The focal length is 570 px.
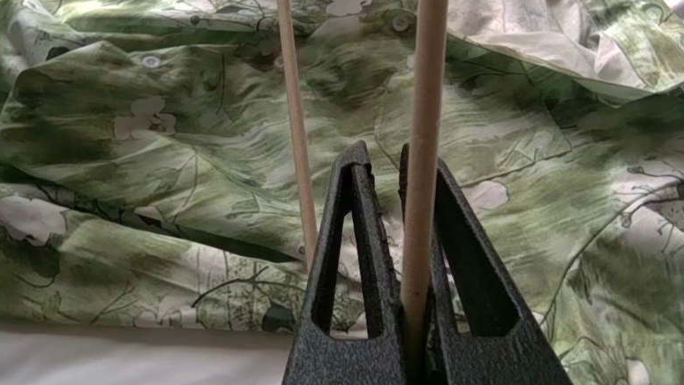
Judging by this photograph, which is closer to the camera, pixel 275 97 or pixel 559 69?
pixel 559 69

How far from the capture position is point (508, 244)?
1.143ft

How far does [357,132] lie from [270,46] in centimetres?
11.1

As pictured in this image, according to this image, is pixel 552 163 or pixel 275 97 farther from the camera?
pixel 275 97

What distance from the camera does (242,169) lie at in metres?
0.404

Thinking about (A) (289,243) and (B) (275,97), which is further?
(B) (275,97)

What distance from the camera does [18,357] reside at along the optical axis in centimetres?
35.8

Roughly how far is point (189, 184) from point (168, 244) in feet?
0.140

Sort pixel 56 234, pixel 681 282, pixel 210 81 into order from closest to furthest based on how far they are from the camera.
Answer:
1. pixel 681 282
2. pixel 56 234
3. pixel 210 81

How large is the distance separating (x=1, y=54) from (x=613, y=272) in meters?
0.439

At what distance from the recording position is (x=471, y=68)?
1.387 feet

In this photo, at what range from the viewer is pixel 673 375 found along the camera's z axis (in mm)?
305

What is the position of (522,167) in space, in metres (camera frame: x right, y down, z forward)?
(0.119, -0.017, 0.372)

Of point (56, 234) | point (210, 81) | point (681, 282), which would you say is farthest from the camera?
point (210, 81)

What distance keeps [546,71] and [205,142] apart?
0.245 metres

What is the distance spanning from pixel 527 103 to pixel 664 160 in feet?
0.311

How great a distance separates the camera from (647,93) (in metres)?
0.336

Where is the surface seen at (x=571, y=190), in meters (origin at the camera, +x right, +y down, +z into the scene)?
(0.143, -0.002, 0.351)

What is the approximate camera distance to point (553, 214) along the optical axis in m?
0.349

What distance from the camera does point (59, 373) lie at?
0.347 m

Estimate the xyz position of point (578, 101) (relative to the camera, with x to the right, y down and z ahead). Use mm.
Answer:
(162, -63, 386)

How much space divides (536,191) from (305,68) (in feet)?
0.649

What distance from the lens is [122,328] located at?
1.176 feet
